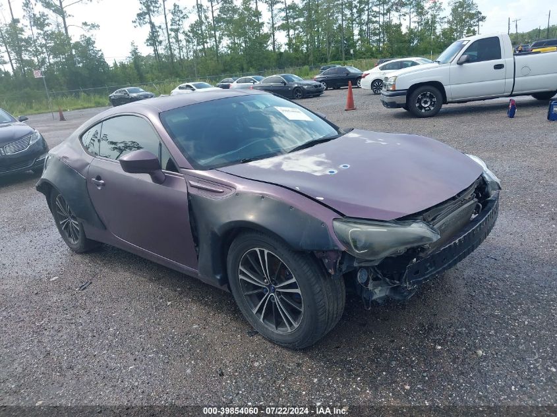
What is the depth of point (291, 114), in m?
4.04
